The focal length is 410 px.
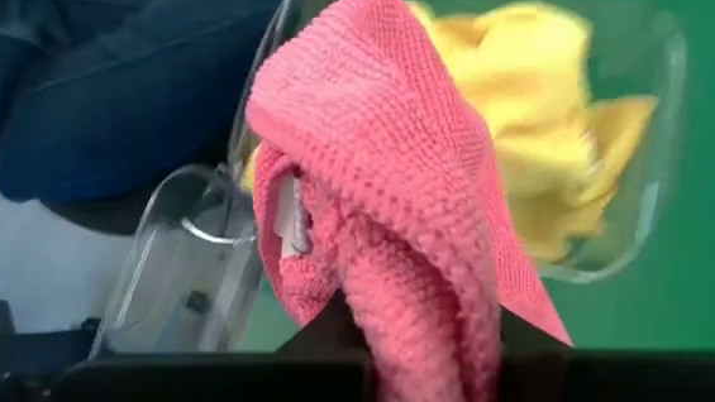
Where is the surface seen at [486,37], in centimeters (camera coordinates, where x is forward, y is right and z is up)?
(24.3, 7.6, 9.6)

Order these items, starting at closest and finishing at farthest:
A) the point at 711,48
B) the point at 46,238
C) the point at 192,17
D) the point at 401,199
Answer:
the point at 401,199
the point at 711,48
the point at 192,17
the point at 46,238

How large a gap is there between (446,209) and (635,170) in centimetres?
21.9

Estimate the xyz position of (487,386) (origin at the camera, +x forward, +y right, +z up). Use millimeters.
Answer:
(54, 17, -24)

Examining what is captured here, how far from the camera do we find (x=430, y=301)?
0.069 m

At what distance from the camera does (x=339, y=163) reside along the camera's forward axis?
0.239 ft

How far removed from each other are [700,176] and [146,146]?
0.556m

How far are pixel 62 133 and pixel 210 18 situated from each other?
0.794 ft

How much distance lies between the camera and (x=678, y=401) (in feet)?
0.117

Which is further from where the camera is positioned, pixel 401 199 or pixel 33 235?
pixel 33 235

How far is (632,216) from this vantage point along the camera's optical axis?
0.748 feet

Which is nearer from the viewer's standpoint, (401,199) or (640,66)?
(401,199)

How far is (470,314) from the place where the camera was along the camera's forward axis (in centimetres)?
6.8

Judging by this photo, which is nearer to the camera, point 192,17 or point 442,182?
point 442,182

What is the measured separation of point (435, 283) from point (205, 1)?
1.664ft

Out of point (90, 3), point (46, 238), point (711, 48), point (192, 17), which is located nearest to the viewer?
point (711, 48)

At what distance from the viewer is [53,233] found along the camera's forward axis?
5.125ft

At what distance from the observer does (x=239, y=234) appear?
1.213ft

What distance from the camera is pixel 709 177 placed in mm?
293

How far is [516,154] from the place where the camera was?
196 millimetres

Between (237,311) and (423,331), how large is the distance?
32.5cm

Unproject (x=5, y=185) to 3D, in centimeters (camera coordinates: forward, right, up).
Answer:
(56.3, -48.8, 2.2)

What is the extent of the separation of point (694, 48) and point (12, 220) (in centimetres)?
211.9
